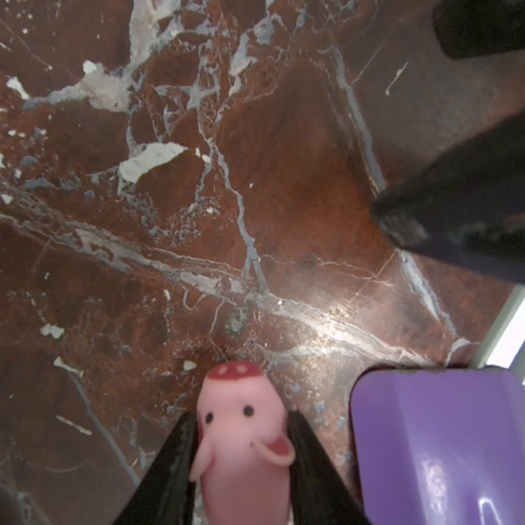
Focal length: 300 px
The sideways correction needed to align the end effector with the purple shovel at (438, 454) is 7.1cm to the right.
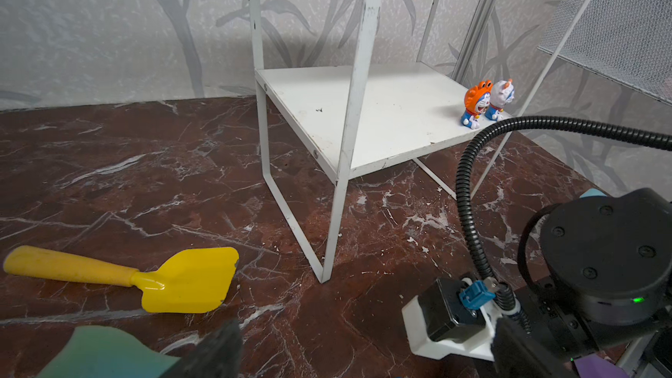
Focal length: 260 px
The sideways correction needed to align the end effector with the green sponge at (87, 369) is 21.4cm to the left.
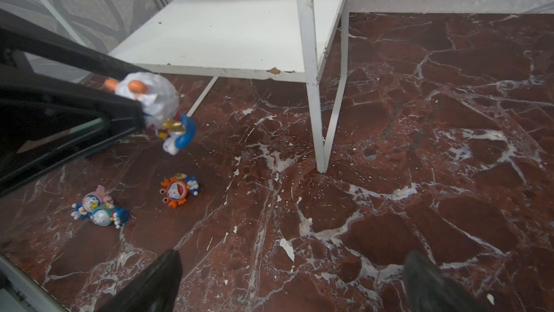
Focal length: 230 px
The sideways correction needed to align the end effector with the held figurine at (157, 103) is 6.4cm to the left.
